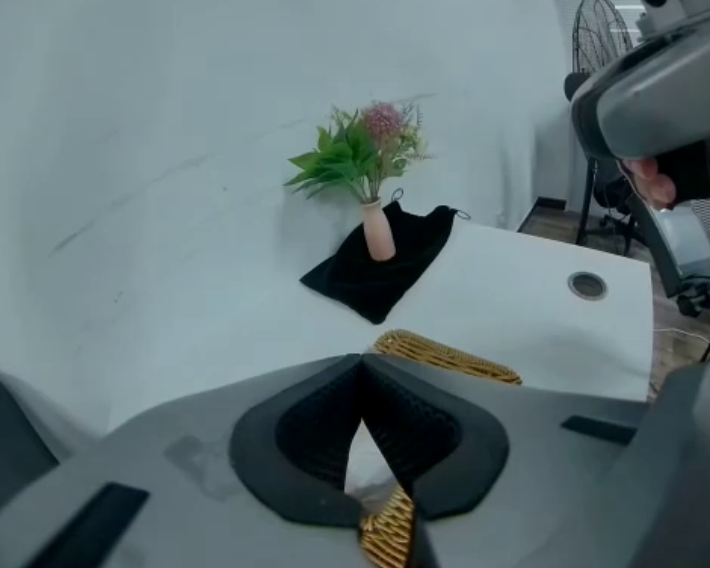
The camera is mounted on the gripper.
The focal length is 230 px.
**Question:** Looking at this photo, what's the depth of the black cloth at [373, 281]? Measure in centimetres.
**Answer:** 41.0 cm

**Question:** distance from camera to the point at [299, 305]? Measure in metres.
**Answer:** 0.437 m

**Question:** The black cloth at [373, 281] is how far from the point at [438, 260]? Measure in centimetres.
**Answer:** 13.5 cm

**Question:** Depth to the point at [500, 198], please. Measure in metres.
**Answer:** 1.113 m

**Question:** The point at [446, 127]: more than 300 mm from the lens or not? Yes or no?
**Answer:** yes

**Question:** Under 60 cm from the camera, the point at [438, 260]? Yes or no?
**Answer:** yes

